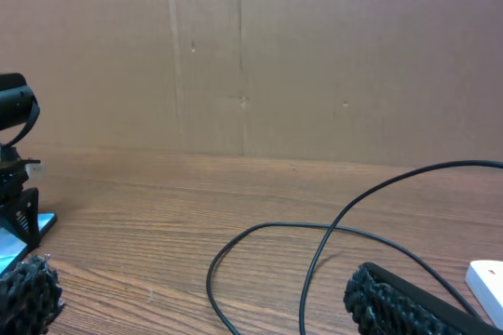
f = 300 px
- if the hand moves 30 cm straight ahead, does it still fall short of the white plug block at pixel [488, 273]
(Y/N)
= N
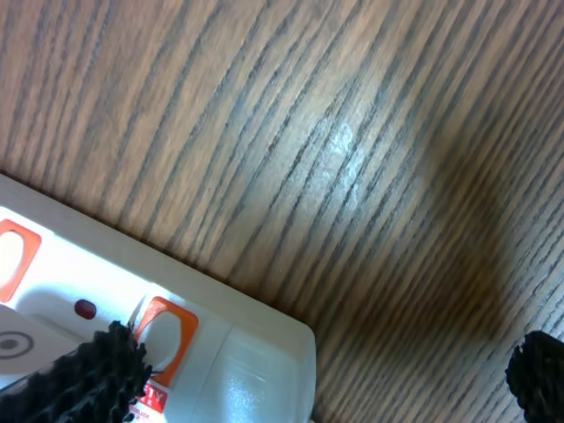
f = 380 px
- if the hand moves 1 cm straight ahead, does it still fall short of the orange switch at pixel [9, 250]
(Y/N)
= Y
